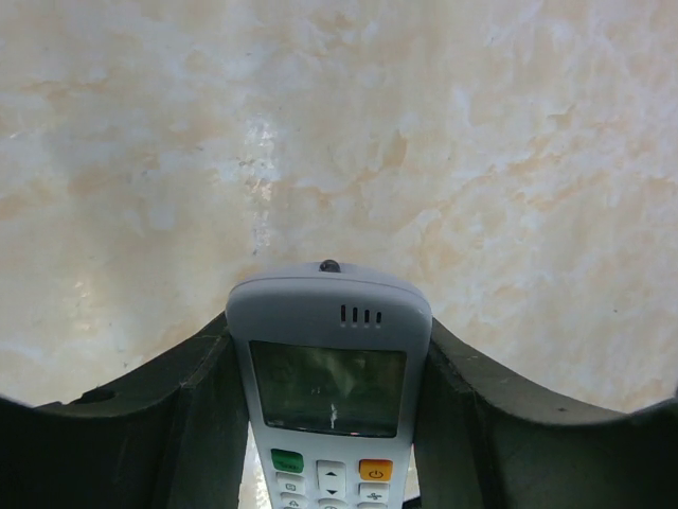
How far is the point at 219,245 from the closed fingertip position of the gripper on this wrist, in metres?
0.107

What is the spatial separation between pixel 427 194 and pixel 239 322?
0.655ft

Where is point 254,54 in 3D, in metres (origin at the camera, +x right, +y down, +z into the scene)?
(-0.040, -0.095, 0.215)

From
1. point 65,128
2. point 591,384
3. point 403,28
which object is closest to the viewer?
point 65,128

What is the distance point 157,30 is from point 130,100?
0.032 metres

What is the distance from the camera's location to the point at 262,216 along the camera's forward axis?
24.1cm

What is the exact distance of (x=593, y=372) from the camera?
0.444 metres

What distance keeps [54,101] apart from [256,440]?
0.519ft

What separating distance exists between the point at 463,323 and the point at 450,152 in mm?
128

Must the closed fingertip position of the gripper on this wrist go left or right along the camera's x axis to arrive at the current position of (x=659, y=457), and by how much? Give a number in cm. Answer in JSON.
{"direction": "right", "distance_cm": 3.1}

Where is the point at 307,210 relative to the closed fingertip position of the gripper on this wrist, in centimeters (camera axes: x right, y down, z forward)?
(-1.4, -4.4, 10.3)

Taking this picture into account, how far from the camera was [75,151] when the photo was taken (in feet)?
0.633

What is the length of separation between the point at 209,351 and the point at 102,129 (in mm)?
142

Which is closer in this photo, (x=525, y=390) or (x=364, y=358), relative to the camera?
(x=525, y=390)

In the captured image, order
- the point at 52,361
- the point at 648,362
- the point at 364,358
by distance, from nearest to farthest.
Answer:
the point at 364,358, the point at 52,361, the point at 648,362

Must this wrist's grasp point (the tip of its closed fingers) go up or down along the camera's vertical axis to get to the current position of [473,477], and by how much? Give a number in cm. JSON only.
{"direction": "down", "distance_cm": 1.9}

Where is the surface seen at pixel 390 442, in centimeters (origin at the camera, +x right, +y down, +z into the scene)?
(1.5, 5.3, 13.0)

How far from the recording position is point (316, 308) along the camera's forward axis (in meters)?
0.108

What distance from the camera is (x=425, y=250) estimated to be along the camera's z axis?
30.0 centimetres

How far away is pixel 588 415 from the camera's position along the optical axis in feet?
0.217

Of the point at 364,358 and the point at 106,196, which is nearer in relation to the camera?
the point at 364,358

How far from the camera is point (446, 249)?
30.8 cm

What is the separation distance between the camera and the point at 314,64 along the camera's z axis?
9.05 inches

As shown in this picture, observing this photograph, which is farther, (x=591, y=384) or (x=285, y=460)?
(x=591, y=384)

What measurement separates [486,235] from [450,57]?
4.80 inches

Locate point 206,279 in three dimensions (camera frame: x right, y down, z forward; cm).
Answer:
(-7.0, 1.3, 23.7)

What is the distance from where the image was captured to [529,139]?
0.313 meters
